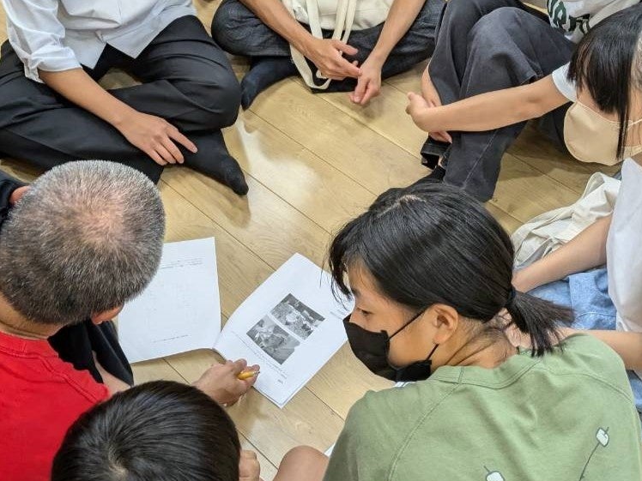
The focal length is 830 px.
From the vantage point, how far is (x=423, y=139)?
7.58ft

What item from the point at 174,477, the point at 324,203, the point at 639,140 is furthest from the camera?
the point at 324,203

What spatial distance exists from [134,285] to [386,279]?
0.38 m

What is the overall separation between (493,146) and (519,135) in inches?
12.2

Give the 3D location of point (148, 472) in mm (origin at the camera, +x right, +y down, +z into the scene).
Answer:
(-207, 276, 999)

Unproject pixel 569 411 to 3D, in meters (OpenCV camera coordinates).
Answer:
(0.31, 0.21, 1.10)

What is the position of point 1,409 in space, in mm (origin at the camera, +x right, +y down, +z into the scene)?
(-451, 239, 1154)

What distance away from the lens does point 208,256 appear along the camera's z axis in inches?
80.4

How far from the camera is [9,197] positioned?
1298 millimetres

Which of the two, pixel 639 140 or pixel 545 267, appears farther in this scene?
pixel 545 267

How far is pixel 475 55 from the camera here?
2040 mm

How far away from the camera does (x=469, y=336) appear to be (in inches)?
47.0

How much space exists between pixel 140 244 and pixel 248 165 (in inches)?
41.4

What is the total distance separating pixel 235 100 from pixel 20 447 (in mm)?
1252

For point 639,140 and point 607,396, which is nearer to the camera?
point 607,396

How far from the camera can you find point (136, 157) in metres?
2.16

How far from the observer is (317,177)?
2221 mm

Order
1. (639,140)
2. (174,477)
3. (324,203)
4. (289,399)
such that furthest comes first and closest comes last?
(324,203), (289,399), (639,140), (174,477)

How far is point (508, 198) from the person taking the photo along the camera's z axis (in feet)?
7.17

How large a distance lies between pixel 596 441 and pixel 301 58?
153 centimetres

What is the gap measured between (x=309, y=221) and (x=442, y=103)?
0.46m

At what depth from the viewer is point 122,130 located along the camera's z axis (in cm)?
212
